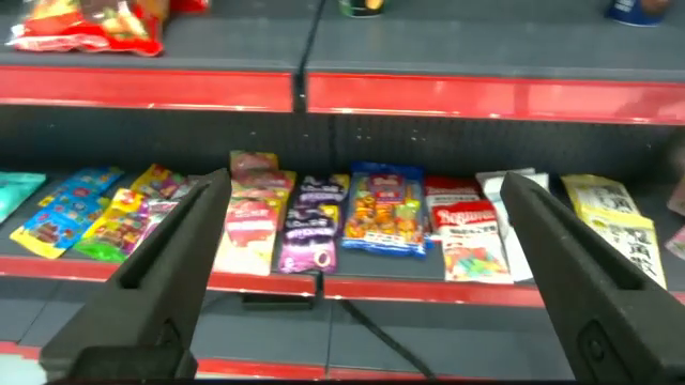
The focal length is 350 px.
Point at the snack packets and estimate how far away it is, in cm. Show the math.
Position in the image: (375, 214)
Edges: (349, 204), (426, 214)
Apparent size = √((426 - 349)² + (214 - 204)²) = 78 px
Actual size ≈ 16.1 cm
Depth = focal length × actual size / apparent size = 350 × 16.1 / 78 = 72.2 cm
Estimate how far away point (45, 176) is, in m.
0.838
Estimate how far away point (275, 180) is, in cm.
80.2
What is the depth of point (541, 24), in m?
0.442
